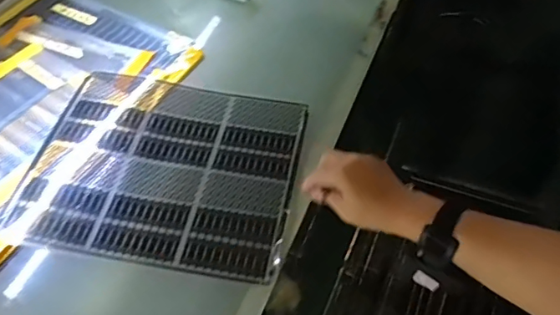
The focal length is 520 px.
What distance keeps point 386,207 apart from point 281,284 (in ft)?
0.878

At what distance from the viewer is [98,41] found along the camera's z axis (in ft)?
3.337

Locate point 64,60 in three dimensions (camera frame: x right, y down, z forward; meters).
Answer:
(-0.404, -0.182, 0.971)

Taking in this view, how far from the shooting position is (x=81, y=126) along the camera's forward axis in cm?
87.3

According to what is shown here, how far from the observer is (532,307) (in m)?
0.459

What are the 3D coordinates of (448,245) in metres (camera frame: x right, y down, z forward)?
(0.166, 0.087, 0.508)

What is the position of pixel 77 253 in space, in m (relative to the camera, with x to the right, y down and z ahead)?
(-0.288, 0.137, 0.743)

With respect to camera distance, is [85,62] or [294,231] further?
[85,62]

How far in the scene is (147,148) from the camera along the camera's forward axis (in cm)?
85.8

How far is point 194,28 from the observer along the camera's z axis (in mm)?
1357

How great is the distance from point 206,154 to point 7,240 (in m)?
0.312

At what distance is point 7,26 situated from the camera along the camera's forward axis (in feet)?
3.356

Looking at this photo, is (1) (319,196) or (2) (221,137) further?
(2) (221,137)

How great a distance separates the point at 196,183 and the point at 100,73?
304 millimetres

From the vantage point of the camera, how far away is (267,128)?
2.917 feet

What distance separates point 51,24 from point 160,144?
0.394 metres

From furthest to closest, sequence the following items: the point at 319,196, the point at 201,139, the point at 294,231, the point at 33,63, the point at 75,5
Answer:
the point at 75,5 > the point at 33,63 > the point at 201,139 > the point at 294,231 > the point at 319,196

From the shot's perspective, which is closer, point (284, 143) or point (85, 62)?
point (284, 143)

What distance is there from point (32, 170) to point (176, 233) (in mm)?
256

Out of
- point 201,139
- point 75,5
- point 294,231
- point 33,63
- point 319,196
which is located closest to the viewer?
point 319,196

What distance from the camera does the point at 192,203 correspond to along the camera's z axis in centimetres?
79.5

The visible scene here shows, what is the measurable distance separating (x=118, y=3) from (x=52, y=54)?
44.0 centimetres

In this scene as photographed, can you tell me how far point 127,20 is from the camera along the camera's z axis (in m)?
1.046
